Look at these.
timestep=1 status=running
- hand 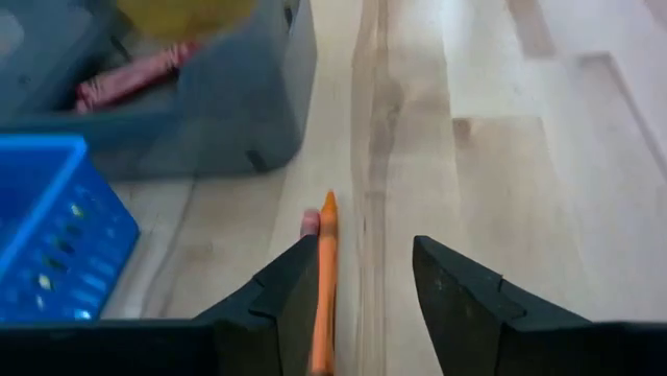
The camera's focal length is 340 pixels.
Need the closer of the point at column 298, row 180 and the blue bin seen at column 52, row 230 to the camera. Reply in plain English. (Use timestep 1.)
Weighing the point at column 298, row 180 against the blue bin seen at column 52, row 230 for camera distance, the nearer is the blue bin seen at column 52, row 230.
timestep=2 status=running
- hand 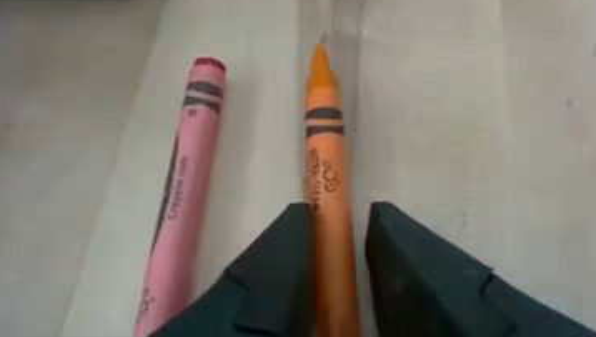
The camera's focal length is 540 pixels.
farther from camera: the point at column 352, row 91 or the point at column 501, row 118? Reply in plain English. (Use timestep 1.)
Given the point at column 352, row 91 and the point at column 501, row 118, the farther one from the lens is the point at column 352, row 91.
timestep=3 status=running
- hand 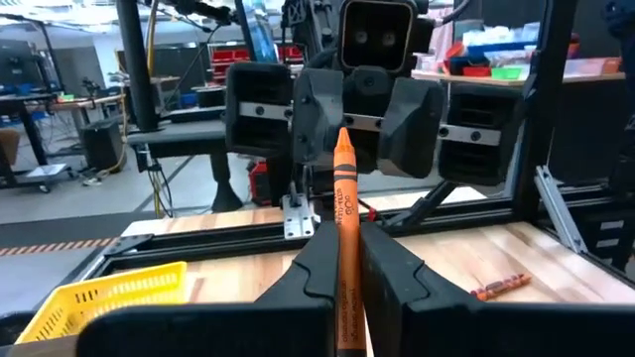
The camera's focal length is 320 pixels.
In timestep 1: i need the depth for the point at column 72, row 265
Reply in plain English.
The depth at the point at column 72, row 265 is 13.7 cm.
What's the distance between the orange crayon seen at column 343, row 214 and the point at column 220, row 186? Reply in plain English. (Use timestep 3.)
The real-world distance between the orange crayon seen at column 343, row 214 and the point at column 220, row 186 is approximately 267.5 cm.
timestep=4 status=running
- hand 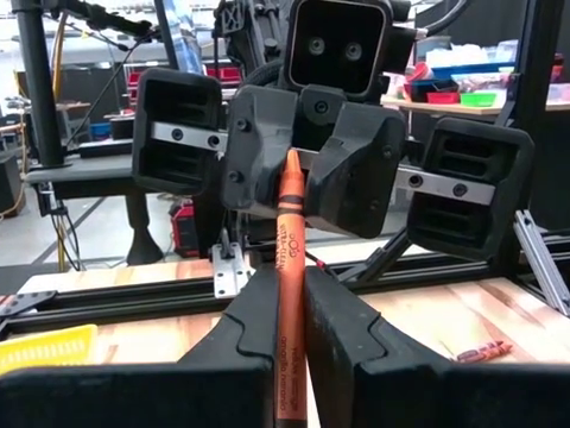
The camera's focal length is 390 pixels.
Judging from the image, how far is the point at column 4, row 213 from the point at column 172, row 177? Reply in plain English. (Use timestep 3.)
As the crow flies, the point at column 4, row 213 to the point at column 172, row 177 is 141.5 cm.
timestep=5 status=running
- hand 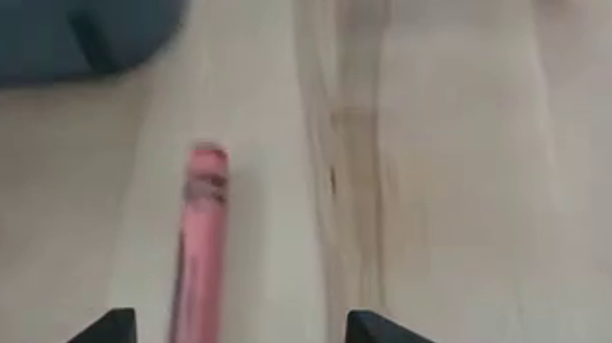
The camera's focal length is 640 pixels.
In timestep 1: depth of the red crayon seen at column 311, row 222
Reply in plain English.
Measured from the camera, the red crayon seen at column 311, row 222 is 15.5 cm away.
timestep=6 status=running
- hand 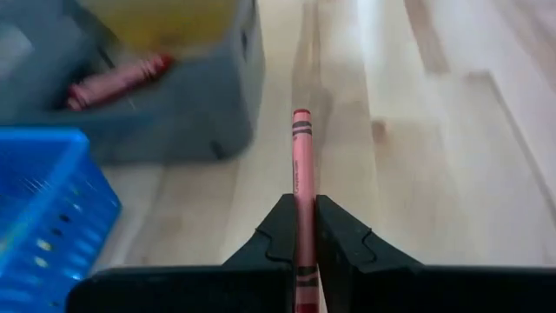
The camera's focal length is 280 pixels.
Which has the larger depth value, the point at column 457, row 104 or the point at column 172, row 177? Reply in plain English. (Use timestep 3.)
Comparing the point at column 457, row 104 with the point at column 172, row 177, the object at greater depth is the point at column 172, row 177.
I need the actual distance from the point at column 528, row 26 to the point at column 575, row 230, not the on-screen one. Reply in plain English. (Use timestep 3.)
The estimated distance from the point at column 575, row 230 to the point at column 528, row 26 is 236.7 cm.
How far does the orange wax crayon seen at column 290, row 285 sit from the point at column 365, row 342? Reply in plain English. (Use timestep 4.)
The distance of the point at column 365, row 342 from the orange wax crayon seen at column 290, row 285 is about 3.3 cm.
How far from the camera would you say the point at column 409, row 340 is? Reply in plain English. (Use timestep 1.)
The distance from the camera to the point at column 409, row 340 comes out to 12.8 cm.
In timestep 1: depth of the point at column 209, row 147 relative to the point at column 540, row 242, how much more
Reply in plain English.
The point at column 209, row 147 sits deeper in the scene than the point at column 540, row 242, by 2.7 cm.
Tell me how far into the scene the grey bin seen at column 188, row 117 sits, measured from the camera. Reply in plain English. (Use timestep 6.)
The camera sees the grey bin seen at column 188, row 117 at a depth of 15.6 cm.
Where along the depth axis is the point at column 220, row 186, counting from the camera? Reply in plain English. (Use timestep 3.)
Along the camera's viewing axis, the point at column 220, row 186 is 264.6 cm out.
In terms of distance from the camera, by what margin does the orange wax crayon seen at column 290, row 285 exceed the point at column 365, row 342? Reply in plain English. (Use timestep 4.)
From the camera, the orange wax crayon seen at column 290, row 285 is more distant than the point at column 365, row 342 by 3.0 cm.
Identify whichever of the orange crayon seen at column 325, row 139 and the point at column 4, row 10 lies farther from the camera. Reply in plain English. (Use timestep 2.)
Depth comparison of the orange crayon seen at column 325, row 139 and the point at column 4, row 10: the farther is the point at column 4, row 10.
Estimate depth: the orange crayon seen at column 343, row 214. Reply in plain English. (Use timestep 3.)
Relative to the camera, the orange crayon seen at column 343, row 214 sits at a depth of 10.3 cm.
